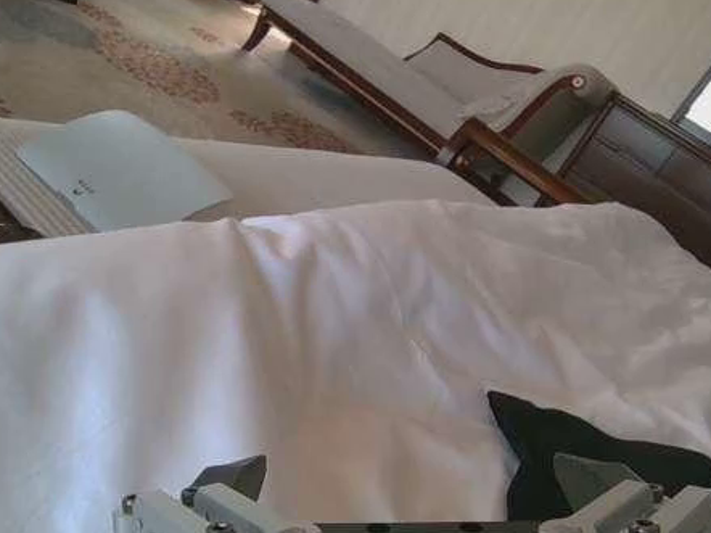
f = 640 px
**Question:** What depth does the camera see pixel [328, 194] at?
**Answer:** About 3.7 ft.

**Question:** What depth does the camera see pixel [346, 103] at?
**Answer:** About 12.5 ft.

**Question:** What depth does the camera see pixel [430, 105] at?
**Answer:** About 10.3 ft.

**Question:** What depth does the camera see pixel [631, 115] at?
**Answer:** About 9.7 ft.

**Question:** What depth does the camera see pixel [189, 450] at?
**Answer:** About 0.7 ft.

